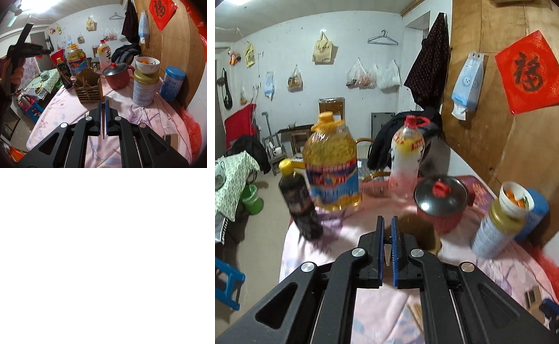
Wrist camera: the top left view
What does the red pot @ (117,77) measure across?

6 inches

